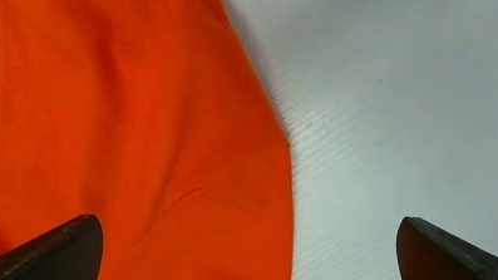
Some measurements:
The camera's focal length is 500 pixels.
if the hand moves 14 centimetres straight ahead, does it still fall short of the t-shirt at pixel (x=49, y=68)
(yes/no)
No.
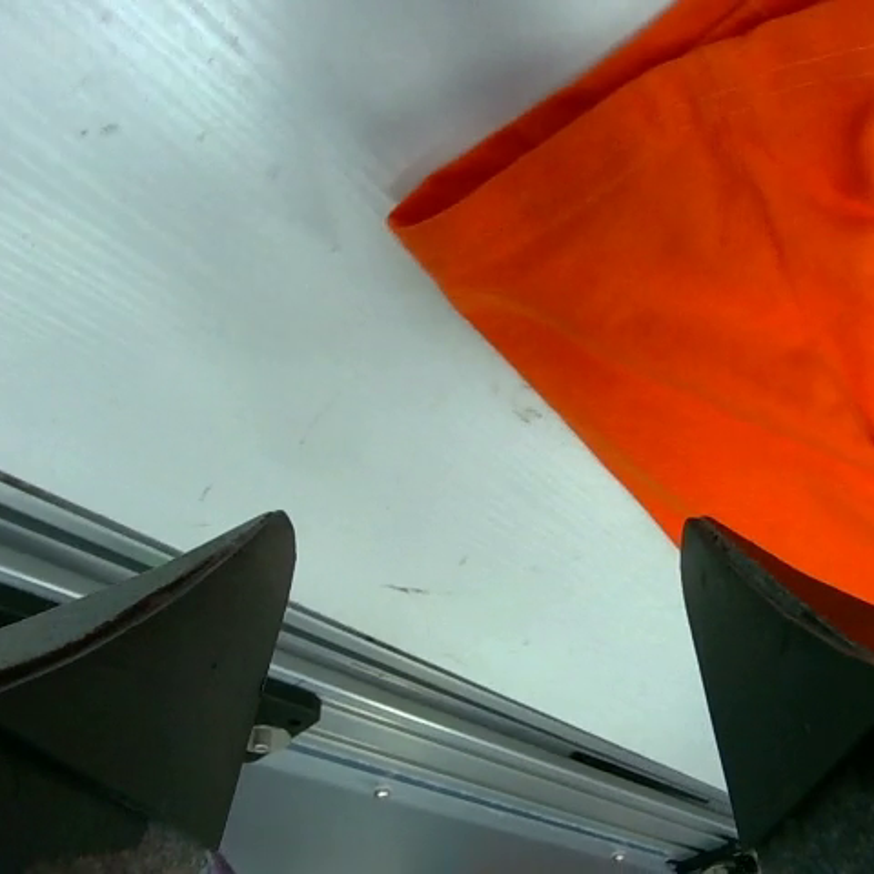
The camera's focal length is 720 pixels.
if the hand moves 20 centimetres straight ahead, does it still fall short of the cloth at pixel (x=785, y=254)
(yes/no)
No.
